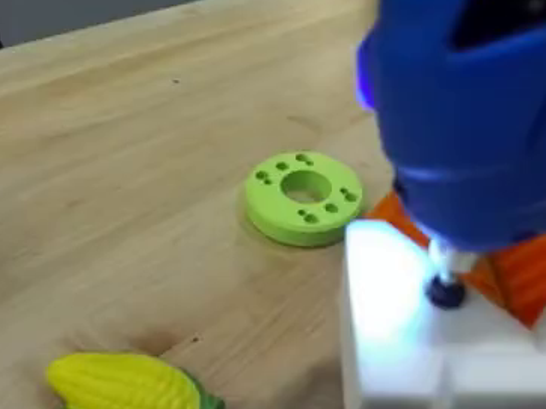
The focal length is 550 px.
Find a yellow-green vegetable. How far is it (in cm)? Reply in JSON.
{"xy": [122, 390], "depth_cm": 26.6}
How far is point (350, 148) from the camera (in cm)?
48.7
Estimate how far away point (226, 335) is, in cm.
32.7
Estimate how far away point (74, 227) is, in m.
0.383
